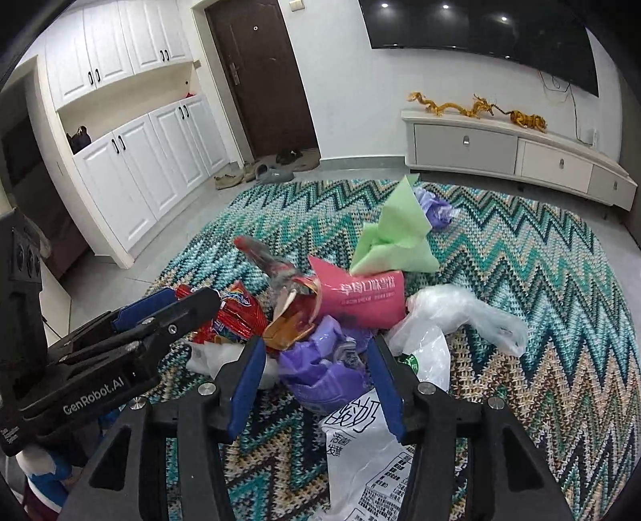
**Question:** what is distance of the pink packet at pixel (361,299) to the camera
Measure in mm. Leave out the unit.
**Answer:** 141

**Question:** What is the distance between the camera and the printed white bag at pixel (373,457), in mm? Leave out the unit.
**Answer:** 83

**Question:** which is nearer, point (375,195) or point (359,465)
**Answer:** point (359,465)

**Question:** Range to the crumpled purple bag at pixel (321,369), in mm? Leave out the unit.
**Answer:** 107

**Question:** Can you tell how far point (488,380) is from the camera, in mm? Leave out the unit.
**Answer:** 121

